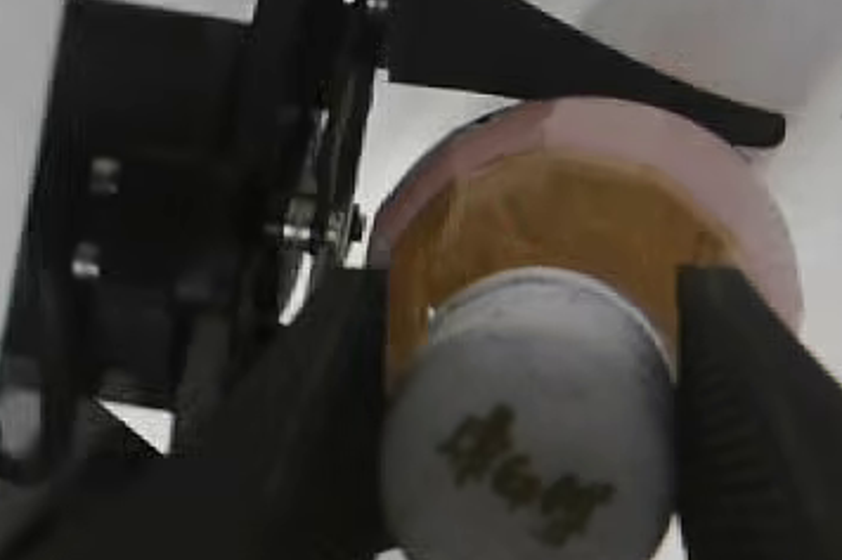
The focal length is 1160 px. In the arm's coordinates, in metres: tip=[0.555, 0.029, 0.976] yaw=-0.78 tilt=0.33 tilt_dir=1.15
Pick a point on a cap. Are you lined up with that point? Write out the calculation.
Cap: at (528, 440)
Where the gripper would land: (535, 356)
Error right in the image ≈ 0.001 m
Error up in the image ≈ -0.001 m
Image right, in the arm's axes = (cos(yaw), sin(yaw)) = (cos(-0.78), sin(-0.78)) = (0.711, -0.703)
Image up, in the arm's axes = (-sin(yaw), cos(yaw)) = (0.703, 0.711)
Move = error right · image right + error up · image up = 0.001 · (0.711, -0.703) + (-0.001) · (0.703, 0.711) = (0.000, -0.001) m
New position = tip + move = (0.555, 0.029) + (0.000, -0.001) = (0.555, 0.028) m
Length of the move = √(0.000² + (-0.001)²) = 0.001 m
Lined up (within 0.02 m)? 0.001 < 0.02, so yes
